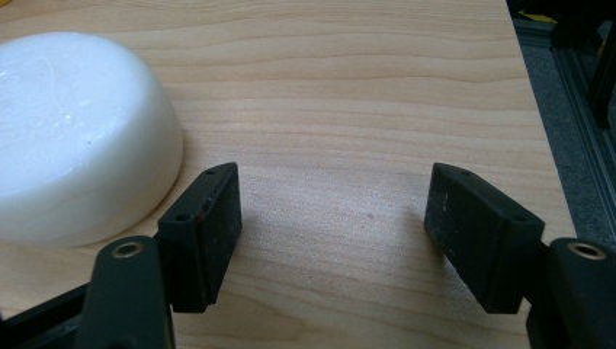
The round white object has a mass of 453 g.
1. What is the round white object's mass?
453 g
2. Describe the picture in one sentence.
Two black gripper jaws are open over a light wood-grain surface, with a smooth, round white object at the left edge.
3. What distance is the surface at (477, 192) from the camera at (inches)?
2.9 in
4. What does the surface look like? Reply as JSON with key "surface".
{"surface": "light wood grain"}
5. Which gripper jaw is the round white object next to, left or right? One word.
Left
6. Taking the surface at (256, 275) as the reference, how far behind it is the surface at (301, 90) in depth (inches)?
1.4 in
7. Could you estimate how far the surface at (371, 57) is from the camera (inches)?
5.7 in
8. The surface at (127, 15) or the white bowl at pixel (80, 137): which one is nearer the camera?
The white bowl at pixel (80, 137)
